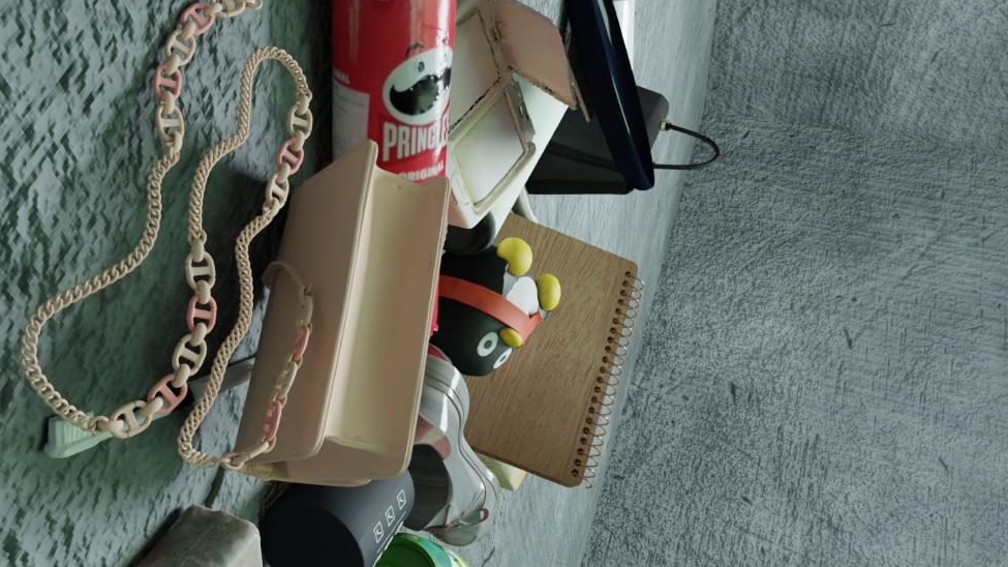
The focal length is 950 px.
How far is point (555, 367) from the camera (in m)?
0.82
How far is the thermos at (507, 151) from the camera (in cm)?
79.6
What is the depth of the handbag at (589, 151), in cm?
94.9
